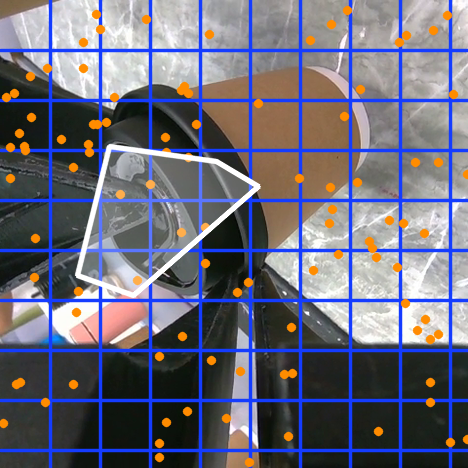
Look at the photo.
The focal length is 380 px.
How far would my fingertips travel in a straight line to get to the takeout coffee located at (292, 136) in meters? 0.057
